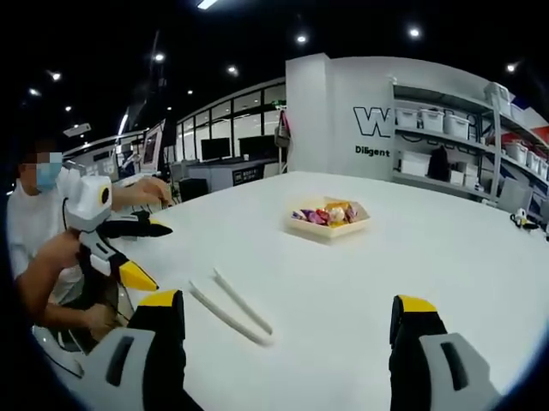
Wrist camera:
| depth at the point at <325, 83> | 211 centimeters. |
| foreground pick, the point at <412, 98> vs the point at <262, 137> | The point at <412, 98>. |
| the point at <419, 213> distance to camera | 48 centimeters. |
